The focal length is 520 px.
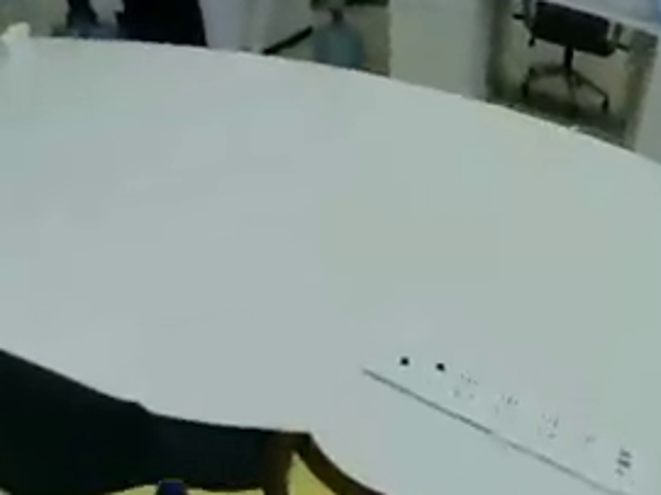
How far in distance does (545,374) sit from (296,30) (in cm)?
307.9

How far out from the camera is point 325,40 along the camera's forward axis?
2579mm

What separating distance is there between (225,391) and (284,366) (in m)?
0.056

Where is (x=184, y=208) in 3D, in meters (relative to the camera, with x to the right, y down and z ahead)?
(-0.179, -0.049, 0.617)

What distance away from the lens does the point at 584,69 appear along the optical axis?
115.98 inches

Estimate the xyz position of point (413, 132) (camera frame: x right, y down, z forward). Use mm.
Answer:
(132, -172, 773)

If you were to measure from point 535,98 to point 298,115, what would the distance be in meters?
2.559

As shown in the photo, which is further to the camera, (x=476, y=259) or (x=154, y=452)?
(x=476, y=259)

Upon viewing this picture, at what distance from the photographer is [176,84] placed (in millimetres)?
935

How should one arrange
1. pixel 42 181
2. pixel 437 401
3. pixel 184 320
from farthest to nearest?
pixel 42 181 → pixel 184 320 → pixel 437 401

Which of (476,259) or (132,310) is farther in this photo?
(476,259)

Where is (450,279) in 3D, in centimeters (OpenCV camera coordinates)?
(12.7, 3.1, 53.2)

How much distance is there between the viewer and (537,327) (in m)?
0.483

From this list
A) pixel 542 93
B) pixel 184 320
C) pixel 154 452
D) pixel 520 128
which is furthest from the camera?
pixel 542 93

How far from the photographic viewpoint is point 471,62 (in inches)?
84.82

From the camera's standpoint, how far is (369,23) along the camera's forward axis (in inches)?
132.47

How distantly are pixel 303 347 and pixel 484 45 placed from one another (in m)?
2.179

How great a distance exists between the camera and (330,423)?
15.80 inches

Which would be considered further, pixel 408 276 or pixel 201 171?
pixel 201 171

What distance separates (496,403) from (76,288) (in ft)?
1.427

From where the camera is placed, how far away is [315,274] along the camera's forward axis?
0.533m

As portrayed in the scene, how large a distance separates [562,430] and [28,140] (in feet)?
2.945

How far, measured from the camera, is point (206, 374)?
0.431 metres
